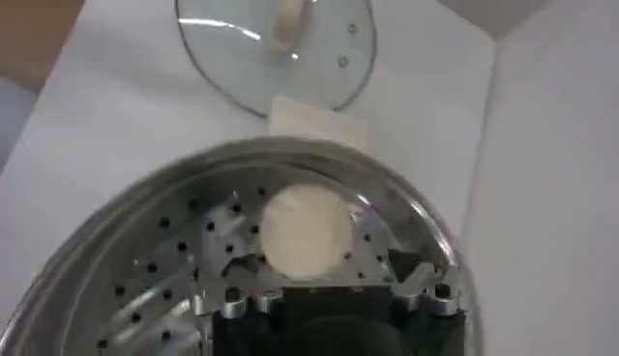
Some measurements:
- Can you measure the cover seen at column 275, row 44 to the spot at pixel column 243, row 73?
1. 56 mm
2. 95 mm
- 1. 56 mm
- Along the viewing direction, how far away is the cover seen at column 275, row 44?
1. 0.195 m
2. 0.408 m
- 2. 0.408 m
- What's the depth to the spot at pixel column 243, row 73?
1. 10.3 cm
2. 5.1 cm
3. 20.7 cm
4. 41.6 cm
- 4. 41.6 cm
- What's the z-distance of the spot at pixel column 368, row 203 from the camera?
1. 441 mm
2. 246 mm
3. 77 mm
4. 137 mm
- 2. 246 mm
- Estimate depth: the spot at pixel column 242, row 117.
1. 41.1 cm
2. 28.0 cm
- 1. 41.1 cm
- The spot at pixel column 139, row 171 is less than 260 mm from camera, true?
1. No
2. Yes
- 1. No
